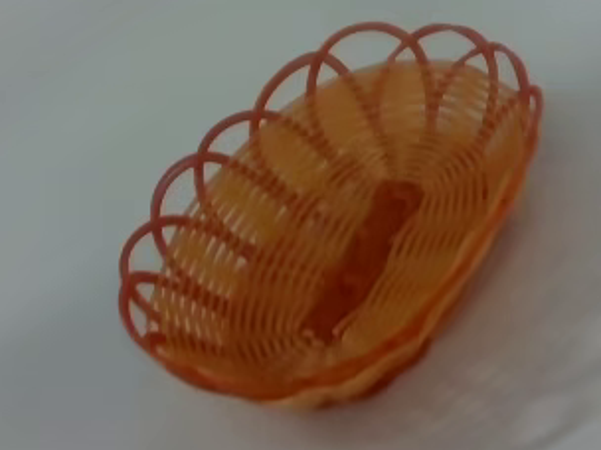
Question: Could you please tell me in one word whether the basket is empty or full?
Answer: Empty

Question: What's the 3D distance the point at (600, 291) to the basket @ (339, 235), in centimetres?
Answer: 10.6 centimeters

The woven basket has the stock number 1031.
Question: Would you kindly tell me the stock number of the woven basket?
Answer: Stock number 1031

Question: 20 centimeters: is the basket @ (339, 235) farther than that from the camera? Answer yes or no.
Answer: yes

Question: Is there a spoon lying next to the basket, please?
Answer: No, there is no spoon next to the basket.

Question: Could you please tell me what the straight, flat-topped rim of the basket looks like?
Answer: The basket's rim isn't straight and flat-topped; it is made of curved, overlapping loops.

